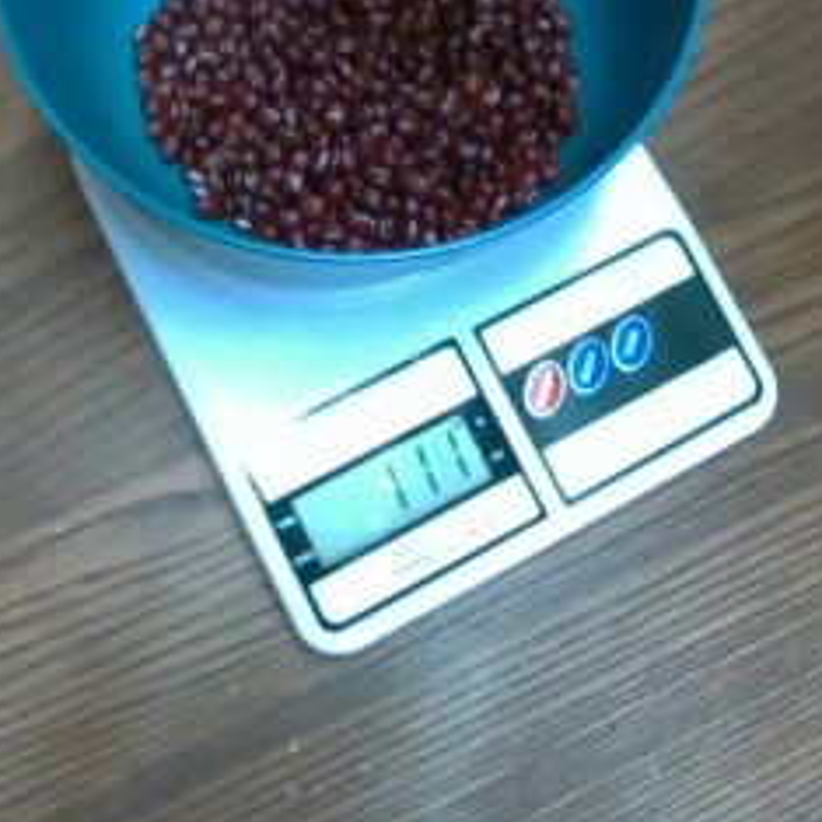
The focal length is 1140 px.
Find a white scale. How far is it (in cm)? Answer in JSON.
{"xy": [449, 400], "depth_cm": 31.8}
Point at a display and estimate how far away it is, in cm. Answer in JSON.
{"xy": [428, 470], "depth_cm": 31.5}
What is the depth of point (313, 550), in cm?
30.7
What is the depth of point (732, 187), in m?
0.363
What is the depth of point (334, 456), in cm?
31.3
